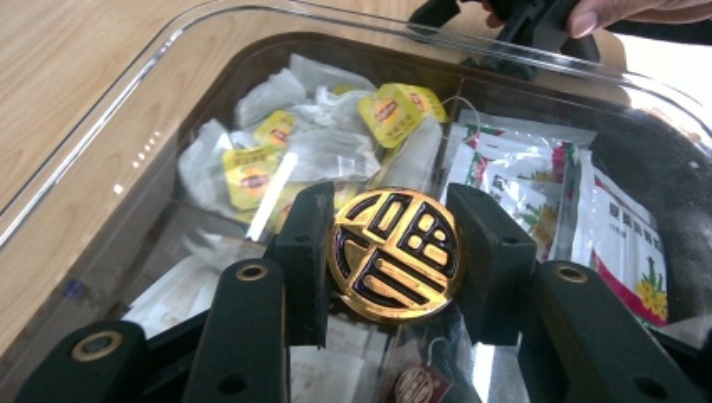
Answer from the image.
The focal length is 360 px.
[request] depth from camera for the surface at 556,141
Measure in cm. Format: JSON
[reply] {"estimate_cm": 21.5}
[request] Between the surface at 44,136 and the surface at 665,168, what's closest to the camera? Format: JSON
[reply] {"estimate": "surface at 665,168"}
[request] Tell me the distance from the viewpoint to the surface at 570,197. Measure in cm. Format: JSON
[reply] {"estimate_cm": 16.9}
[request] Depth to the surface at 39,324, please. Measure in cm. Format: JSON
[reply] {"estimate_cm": 13.0}
